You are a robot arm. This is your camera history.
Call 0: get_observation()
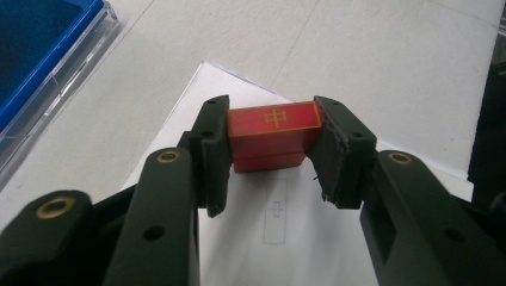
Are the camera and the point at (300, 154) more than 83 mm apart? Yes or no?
Yes
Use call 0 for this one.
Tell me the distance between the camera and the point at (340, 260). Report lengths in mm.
112 mm
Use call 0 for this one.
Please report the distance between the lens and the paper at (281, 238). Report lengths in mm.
114 mm
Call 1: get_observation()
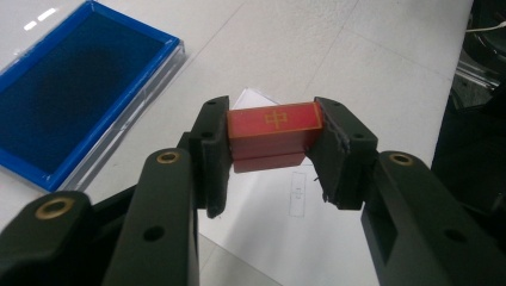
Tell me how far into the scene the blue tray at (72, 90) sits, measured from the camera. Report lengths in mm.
173 mm
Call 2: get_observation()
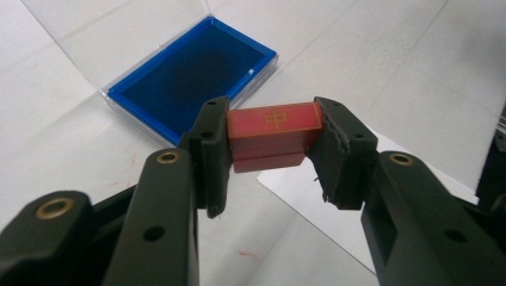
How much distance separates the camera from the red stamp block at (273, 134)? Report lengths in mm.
97 mm
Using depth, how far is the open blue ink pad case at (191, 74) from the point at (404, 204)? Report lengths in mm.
204 mm
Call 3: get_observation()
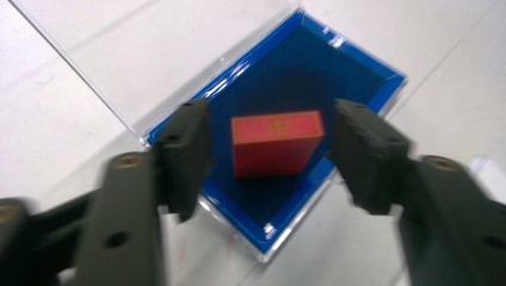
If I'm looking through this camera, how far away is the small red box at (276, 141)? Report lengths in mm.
95 mm
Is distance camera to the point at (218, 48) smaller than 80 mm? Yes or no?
No
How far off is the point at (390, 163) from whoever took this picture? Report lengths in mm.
70 mm
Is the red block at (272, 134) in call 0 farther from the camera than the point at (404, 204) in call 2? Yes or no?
Yes
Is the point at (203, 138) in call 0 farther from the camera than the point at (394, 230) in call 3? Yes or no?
No
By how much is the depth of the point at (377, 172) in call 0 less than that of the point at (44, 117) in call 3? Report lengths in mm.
78 mm
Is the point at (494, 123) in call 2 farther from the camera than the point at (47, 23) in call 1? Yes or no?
Yes
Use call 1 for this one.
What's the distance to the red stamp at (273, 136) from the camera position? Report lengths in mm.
98 mm
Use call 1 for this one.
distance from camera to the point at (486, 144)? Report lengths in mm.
225 mm
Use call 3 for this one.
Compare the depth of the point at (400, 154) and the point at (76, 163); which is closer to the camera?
The point at (400, 154)
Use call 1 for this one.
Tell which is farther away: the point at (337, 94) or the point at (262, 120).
The point at (337, 94)
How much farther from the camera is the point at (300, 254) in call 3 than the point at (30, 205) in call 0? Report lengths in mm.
69 mm
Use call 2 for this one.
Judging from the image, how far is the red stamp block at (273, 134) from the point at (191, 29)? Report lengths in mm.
199 mm
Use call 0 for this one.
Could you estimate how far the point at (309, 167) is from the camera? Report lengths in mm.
125 mm
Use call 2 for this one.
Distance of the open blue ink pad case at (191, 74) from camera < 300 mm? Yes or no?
Yes
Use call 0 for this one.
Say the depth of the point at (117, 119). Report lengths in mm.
133 mm
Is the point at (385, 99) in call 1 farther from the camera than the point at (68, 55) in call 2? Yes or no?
No
